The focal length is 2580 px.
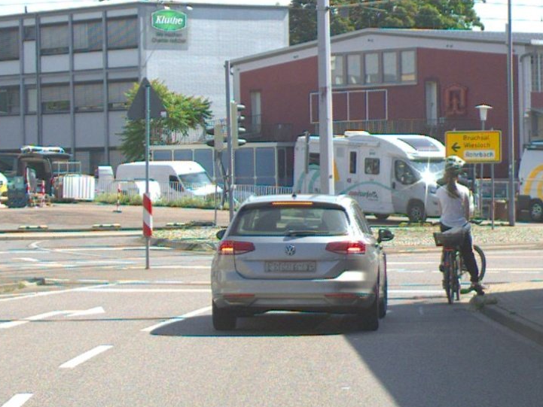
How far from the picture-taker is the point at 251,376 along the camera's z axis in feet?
68.5

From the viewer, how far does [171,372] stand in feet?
70.5

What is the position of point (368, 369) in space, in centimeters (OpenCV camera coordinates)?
(82, 139, 2181)

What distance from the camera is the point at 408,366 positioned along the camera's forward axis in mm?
22163

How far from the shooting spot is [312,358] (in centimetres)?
2341

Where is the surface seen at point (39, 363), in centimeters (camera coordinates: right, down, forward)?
(-202, 139, 2246)

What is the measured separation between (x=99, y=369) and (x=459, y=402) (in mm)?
4108

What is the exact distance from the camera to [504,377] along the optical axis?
20.9 m

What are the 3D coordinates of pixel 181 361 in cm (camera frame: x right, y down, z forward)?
(-79, 139, 2278)

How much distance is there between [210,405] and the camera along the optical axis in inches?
721

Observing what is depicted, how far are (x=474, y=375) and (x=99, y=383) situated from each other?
10.5 ft

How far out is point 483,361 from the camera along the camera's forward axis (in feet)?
74.7

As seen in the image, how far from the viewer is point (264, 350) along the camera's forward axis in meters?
24.6

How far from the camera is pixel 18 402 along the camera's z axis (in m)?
18.4
